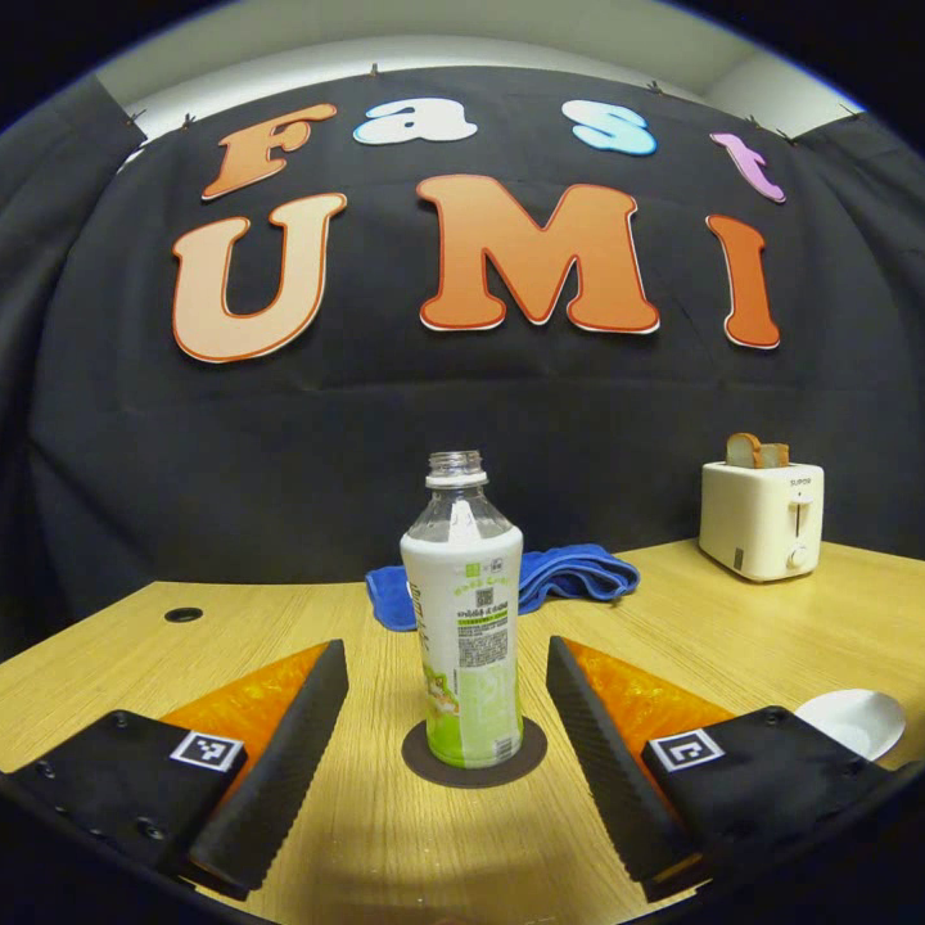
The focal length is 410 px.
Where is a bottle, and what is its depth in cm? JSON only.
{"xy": [460, 544], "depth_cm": 15.9}
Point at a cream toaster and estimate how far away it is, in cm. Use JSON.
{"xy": [762, 502], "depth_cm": 39.5}
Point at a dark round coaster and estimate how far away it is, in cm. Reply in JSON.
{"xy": [431, 768], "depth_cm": 18.1}
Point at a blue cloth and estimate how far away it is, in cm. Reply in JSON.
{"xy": [580, 569], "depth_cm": 45.1}
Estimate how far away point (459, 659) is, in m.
0.164
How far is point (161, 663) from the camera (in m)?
0.296
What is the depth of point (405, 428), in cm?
53.3
